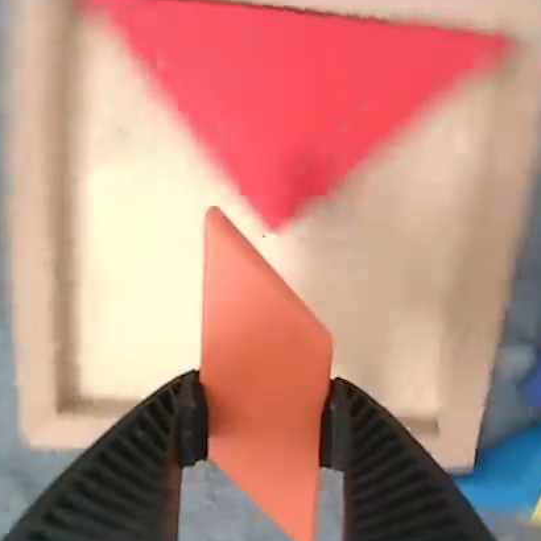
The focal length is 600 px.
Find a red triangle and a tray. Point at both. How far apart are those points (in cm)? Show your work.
Red triangle: pixel (290, 110), depth ≈ 14.3 cm
Tray: pixel (33, 248), depth ≈ 15.5 cm
Gap across the image ≈ 7.3 cm
Depth gap = 15.5 - 14.3 = 1.2 cm
Straight-line distance = sqrt(gap across the image^2 + depth gap^2) = sqrt(7.3^2 + 1.2^2) = 7.4 cm
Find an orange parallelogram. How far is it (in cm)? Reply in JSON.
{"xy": [264, 334], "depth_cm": 11.9}
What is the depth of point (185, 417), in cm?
10.9
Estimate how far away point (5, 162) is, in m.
0.153
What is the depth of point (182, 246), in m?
0.153
